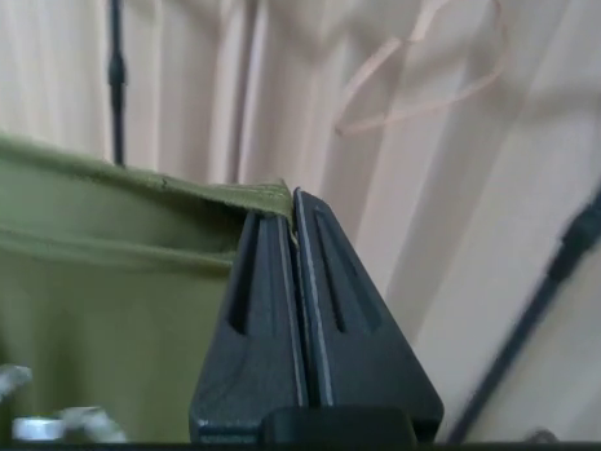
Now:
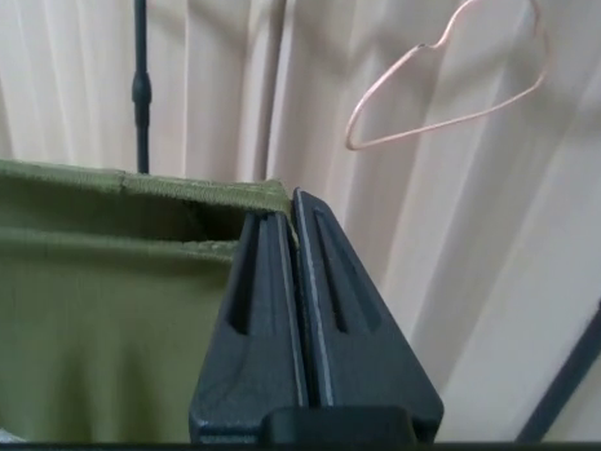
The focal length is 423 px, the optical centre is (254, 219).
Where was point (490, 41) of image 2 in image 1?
[453, 32]
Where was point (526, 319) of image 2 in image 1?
[480, 287]
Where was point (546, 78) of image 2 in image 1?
[501, 67]
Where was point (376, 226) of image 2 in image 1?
[346, 205]
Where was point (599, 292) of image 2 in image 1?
[543, 260]
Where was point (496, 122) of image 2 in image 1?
[458, 107]
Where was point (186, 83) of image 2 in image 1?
[158, 63]
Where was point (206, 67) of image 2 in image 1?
[177, 48]
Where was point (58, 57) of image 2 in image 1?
[17, 32]
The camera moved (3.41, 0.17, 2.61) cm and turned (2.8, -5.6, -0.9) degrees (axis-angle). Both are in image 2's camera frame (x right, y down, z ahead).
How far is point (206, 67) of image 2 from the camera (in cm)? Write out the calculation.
In image 1: (177, 48)
Lens distortion: small
With the camera's turn undone = (177, 48) rotated by (-2.8, 5.6, 0.9) degrees = (223, 73)
Parallax in x = 223 − 206 = 17 px
Pixels from centre = 223 − 254 = -31 px
Depth = (focal length × move right − pixels from centre × move ahead) / parallax = (423 × 3.41 − (-31) × 2.61) / 17 = (1442.43 − (-80.91)) / 17 = 1523.34 / 17 = 89.6 cm
